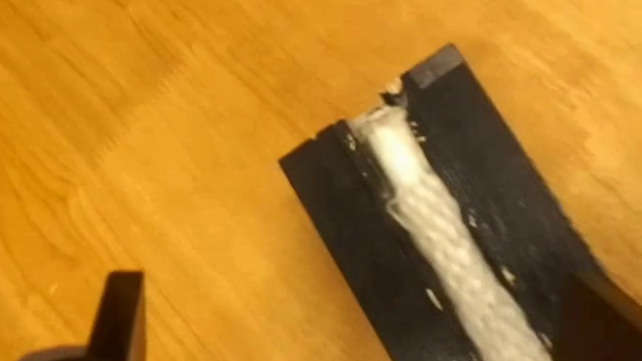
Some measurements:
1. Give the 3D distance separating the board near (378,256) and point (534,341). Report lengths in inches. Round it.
Roughly 2 in.
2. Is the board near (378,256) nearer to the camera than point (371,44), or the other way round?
The board near (378,256) is closer.
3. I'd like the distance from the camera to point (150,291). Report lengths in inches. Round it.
It's about 13 in away.
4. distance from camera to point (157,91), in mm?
That's 348 mm.
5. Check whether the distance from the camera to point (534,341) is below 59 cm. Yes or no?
yes
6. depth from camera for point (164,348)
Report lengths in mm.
It's about 335 mm away.
